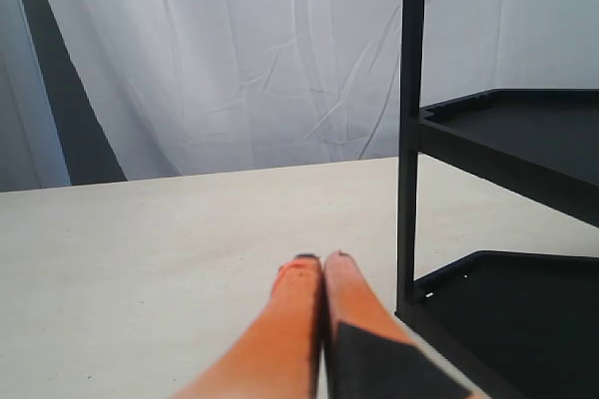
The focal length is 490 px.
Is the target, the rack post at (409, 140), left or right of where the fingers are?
Going by the photo, right.
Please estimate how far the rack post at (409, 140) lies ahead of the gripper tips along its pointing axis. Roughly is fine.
228 mm forward.
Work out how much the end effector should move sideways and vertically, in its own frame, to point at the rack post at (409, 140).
It's 63 mm right and 38 mm down.
